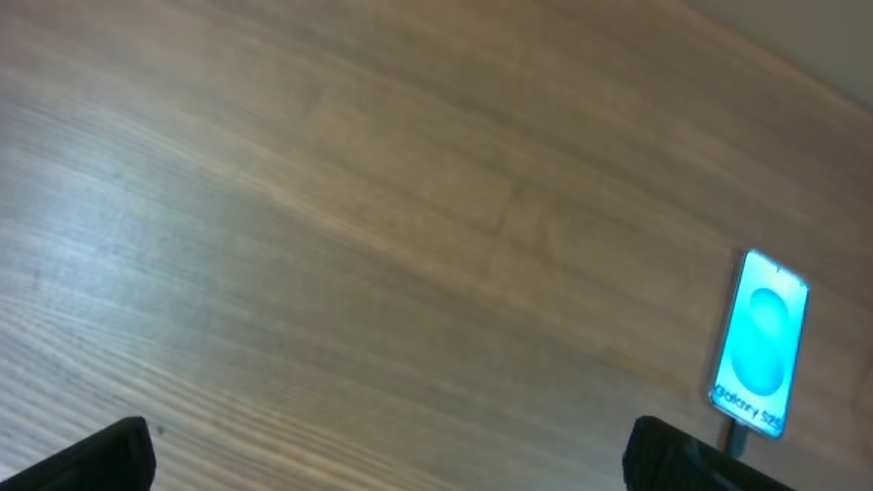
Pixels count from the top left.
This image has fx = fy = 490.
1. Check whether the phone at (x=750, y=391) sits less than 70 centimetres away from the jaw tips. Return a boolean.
true
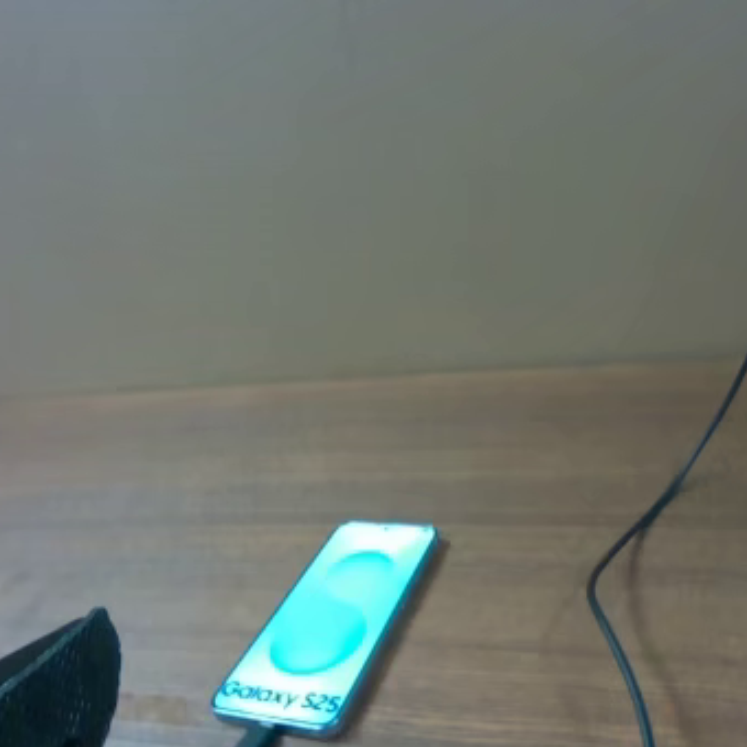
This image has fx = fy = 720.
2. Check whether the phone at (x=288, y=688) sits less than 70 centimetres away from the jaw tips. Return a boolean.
true
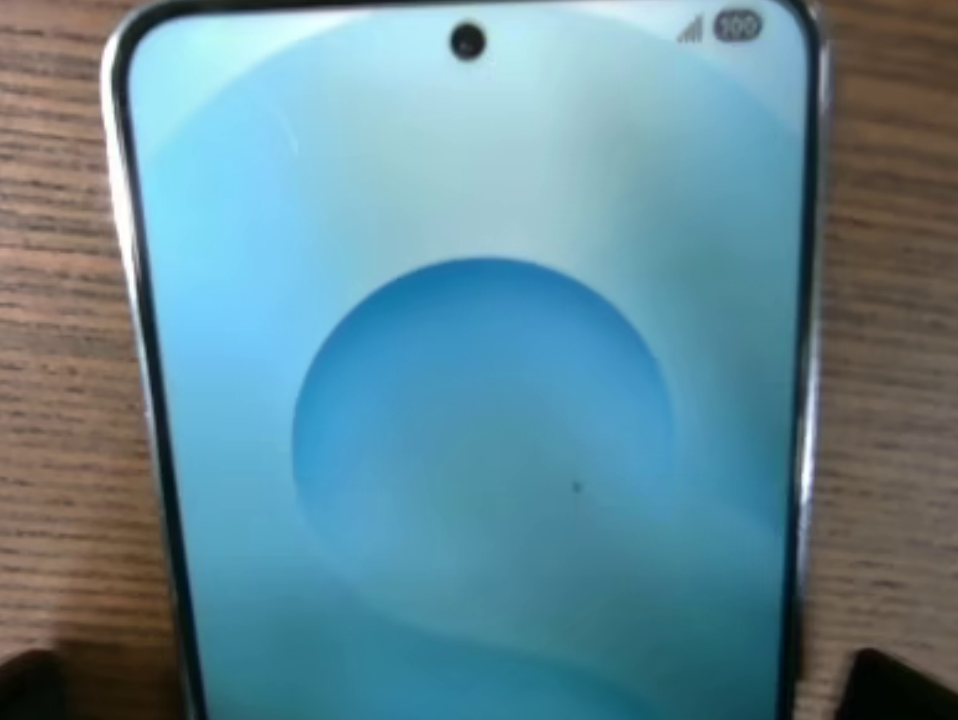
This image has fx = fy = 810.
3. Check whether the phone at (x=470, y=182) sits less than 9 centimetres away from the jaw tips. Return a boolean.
true
